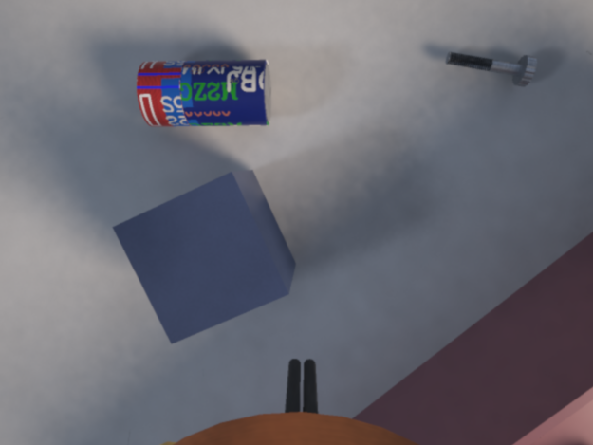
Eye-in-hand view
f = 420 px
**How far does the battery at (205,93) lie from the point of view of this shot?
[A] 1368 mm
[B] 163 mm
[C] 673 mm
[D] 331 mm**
[B]

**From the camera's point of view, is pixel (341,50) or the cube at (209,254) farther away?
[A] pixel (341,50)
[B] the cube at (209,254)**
[A]

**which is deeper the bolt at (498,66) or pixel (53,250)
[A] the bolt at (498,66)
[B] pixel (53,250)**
[B]

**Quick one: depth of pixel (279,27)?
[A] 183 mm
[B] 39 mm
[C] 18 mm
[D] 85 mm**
[A]

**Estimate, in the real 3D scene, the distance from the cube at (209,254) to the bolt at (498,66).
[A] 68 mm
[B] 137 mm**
[B]

